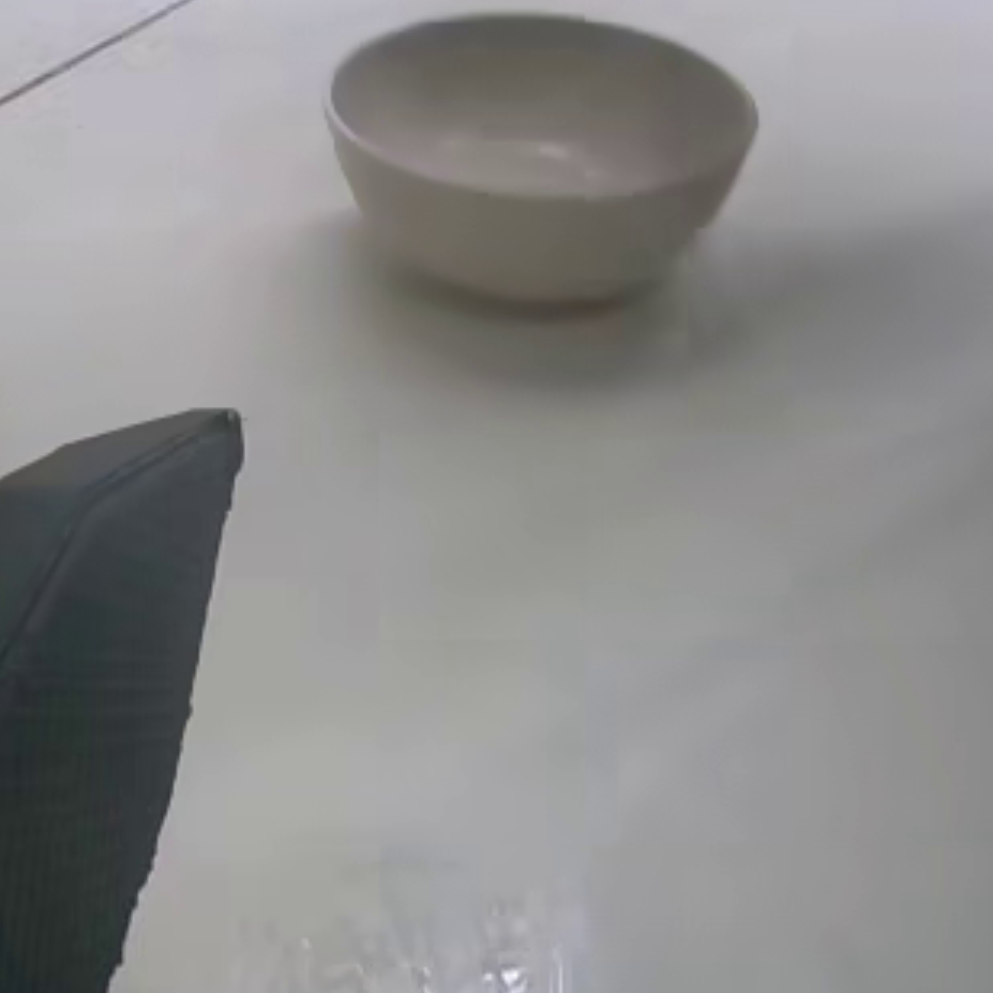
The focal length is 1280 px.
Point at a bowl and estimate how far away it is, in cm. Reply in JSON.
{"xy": [538, 159], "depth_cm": 42.2}
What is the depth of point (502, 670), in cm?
27.1
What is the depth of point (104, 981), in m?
0.075
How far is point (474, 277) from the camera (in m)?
0.358
